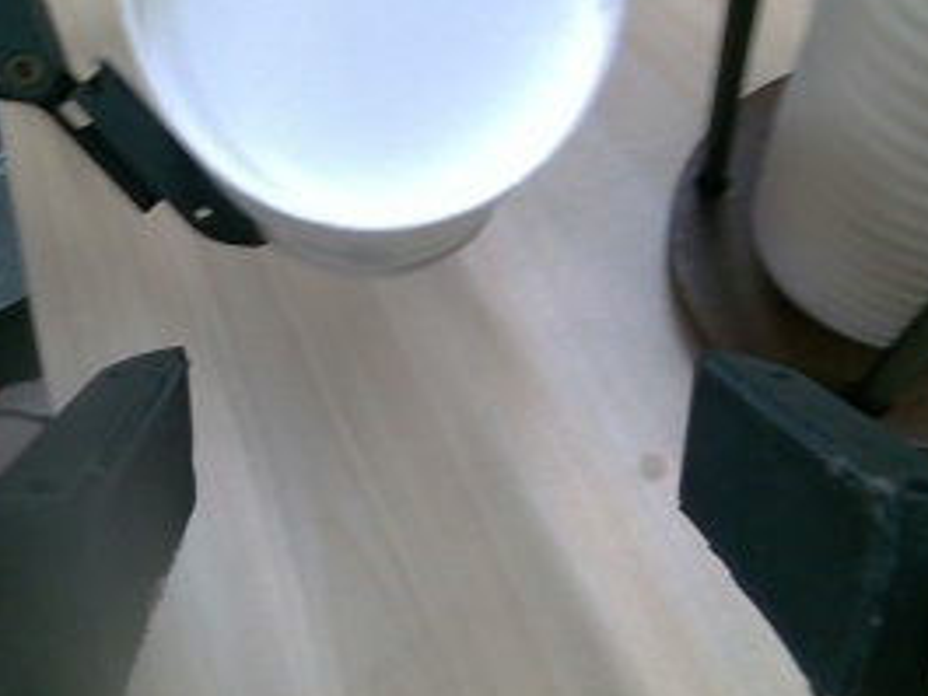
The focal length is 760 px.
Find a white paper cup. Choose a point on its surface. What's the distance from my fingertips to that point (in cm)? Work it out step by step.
Where the fingertips would meet: pixel (430, 393), depth ≈ 11.2 cm
White paper cup: pixel (372, 61), depth ≈ 8.4 cm
Forward = object depth - fingertip depth = 8.4 - 11.2 = -2.8 cm
Right of the fingertips ≈ -0.8 cm
Down from the fingertips ≈ -3.8 cm
Straight-line distance = sqrt(forward^2 + right^2 + down^2) = sqrt((-2.8)^2 + (-0.8)^2 + (-3.8)^2) = 4.8 cm
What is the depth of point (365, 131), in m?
0.084
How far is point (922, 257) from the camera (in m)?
0.134
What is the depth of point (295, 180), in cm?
8.4
